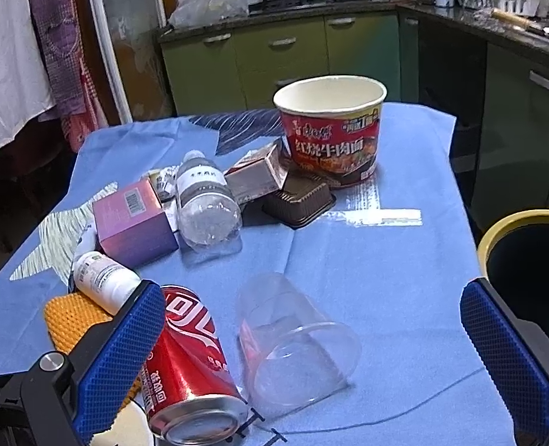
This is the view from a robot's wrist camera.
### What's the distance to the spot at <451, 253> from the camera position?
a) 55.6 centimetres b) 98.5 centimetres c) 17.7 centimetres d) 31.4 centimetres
d)

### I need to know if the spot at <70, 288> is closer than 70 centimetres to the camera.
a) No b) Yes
b)

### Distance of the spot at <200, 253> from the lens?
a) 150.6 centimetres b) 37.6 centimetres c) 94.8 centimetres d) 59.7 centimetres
b)

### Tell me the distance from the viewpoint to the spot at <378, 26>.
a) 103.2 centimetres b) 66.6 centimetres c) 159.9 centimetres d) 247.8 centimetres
c)

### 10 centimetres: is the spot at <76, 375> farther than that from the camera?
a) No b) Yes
a)

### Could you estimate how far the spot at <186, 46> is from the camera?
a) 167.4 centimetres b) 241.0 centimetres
a)

